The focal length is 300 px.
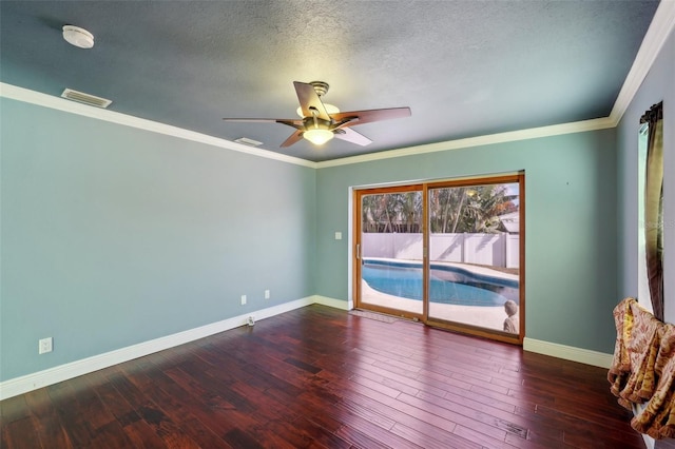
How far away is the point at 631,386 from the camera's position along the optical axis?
5.96 ft

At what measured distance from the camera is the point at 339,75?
2258 mm

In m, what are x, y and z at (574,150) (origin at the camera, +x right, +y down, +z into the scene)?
(2.59, -0.81, 3.24)

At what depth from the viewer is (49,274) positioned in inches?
106

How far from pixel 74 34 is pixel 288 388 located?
2984mm

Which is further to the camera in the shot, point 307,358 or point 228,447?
point 307,358

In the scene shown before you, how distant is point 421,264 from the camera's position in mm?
4594

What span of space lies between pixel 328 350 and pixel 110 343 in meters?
2.30

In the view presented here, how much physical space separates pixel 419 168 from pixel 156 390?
13.2 feet

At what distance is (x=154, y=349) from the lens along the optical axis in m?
3.39

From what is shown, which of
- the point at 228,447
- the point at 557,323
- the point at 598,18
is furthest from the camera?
the point at 557,323

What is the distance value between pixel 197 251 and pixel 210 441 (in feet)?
7.65

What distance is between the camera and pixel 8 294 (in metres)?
2.51

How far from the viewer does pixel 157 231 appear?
11.3 feet

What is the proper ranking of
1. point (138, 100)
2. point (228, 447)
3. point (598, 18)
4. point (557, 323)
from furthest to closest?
point (557, 323) → point (138, 100) → point (228, 447) → point (598, 18)

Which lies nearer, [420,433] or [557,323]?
[420,433]

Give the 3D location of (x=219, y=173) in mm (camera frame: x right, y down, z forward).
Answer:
(-1614, -702, 4062)

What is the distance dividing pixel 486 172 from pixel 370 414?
3.11 metres

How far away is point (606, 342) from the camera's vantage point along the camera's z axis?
308cm

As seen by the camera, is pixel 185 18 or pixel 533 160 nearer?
pixel 185 18

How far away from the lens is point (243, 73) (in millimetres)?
2254

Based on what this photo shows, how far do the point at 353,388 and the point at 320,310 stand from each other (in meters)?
2.46

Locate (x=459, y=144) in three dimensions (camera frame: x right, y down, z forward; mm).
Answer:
(1634, -1068, 3971)
